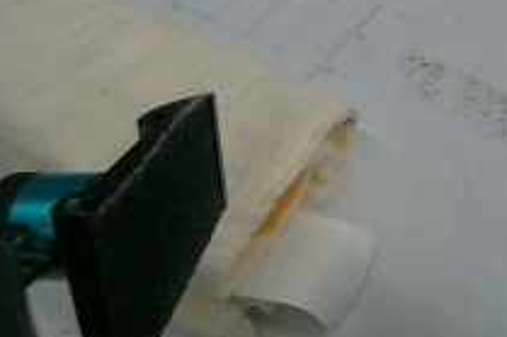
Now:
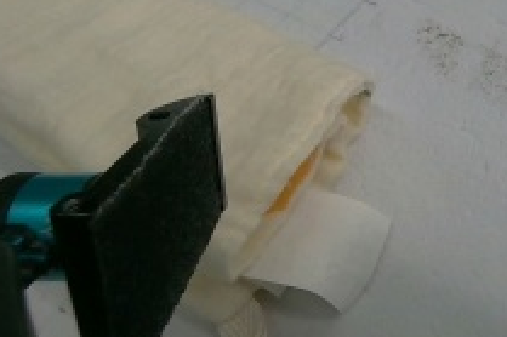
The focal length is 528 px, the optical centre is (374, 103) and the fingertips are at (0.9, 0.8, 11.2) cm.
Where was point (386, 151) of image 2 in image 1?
[372, 175]
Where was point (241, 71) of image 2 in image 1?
[233, 103]
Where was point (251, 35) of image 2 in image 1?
[244, 69]
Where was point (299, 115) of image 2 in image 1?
[286, 142]
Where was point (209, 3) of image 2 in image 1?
[205, 40]
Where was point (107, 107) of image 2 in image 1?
[109, 139]
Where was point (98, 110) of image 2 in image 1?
[101, 142]
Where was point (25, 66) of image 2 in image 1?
[33, 104]
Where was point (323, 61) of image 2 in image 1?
[311, 92]
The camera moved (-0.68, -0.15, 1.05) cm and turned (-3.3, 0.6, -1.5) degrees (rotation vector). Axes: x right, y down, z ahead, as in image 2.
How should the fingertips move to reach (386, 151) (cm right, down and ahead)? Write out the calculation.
Same point in image 1: (372, 175)
Lens distortion: small
With the camera's turn undone = (372, 175) rotated by (3.3, -0.6, 1.5) degrees = (365, 144)
Shift in x = 365 - 386 = -21 px
Pixels from centre = 365 - 374 = -9 px
Depth = (focal length × move right - pixels from centre × move ahead) / shift = (528 × (-0.68) - (-9) × 1.05) / (-21) = (-359.04 - (-9.45)) / (-21) = -349.59 / (-21) = 16.6 cm
Right of the camera = (x - centre x) × depth / focal length = (386 - 374) × 16.6 / 528 = 0.4 cm
Down from the camera = (y - centre y) × depth / focal length = (151 - 103) × 16.6 / 528 = 1.5 cm
From the fingertips = (right, down, depth) - fingertips = (0.4, 1.5, 16.6) - (0.9, 0.8, 11.2) = (-0.5, 0.7, 5.4) cm
Would closing now pinch that exact spot? no
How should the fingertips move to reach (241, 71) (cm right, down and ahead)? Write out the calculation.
Same point in image 1: (233, 103)
Lens distortion: small, but the point shifts too little to triangulate reliably
Depth by eye ≈ 15.9 cm
Right of the camera = (x - centre x) × depth / focal length = (241 - 374) × 15.9 / 528 = -4.0 cm
Down from the camera = (y - centre y) × depth / focal length = (71 - 103) × 15.9 / 528 = -1.0 cm
From the fingertips = (right, down, depth) - fingertips = (-4.0, -1.0, 15.9) - (0.9, 0.8, 11.2) = (-4.9, -1.8, 4.7) cm
Would closing now pinch that exact spot? no
